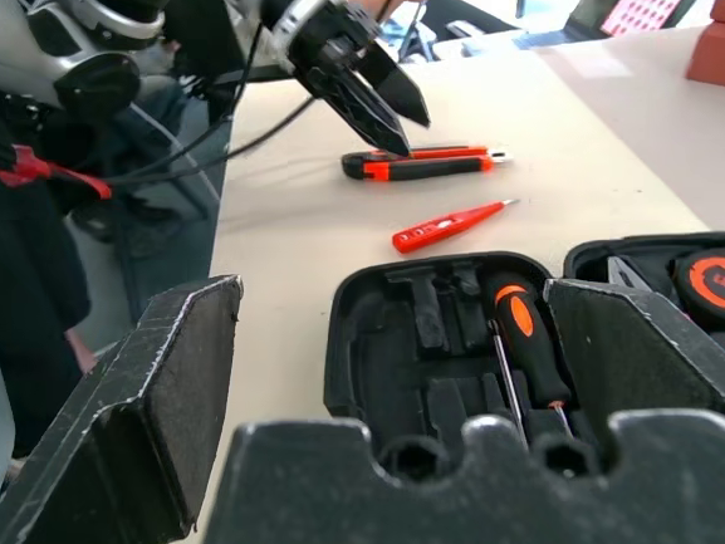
[request] How far off is the spot at pixel (566,285) from whoever took this picture?
[A] 8 in [B] 17 in [C] 4 in [D] 35 in
[reply] C
[request] What's the camera's distance to the spot at pixel (312,293)?
[A] 54 in [B] 14 in [C] 27 in
[reply] B
[request] Which object, the spot at pixel (312,27) or the spot at pixel (125,354), has more distance to the camera?
[A] the spot at pixel (125,354) [B] the spot at pixel (312,27)
[reply] B
[request] How much larger is the depth of the spot at pixel (391,147) than that of the spot at pixel (398,359)?
[A] 4 in [B] 2 in
[reply] A
[request] Say the depth of the spot at pixel (481,381).
[A] 4 in [B] 17 in [C] 6 in [D] 11 in
[reply] D
[request] Could you work out the distance between the spot at pixel (566,285) and the spot at pixel (398,359)?
[A] 17 in [B] 8 in [C] 4 in [D] 35 in
[reply] B
